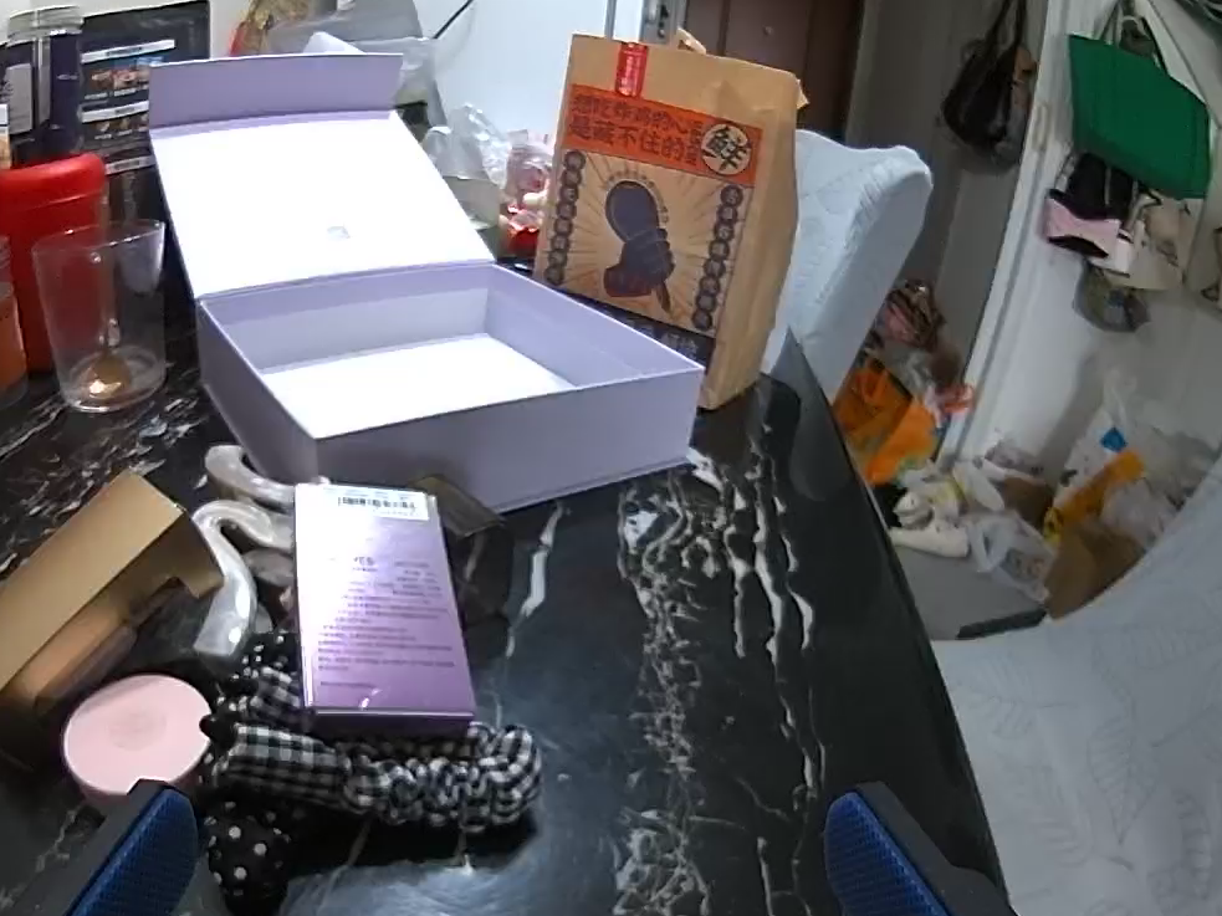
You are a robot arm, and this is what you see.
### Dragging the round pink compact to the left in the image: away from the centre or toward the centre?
Away from the centre.

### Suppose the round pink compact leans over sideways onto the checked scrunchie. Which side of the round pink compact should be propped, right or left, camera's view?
Right.

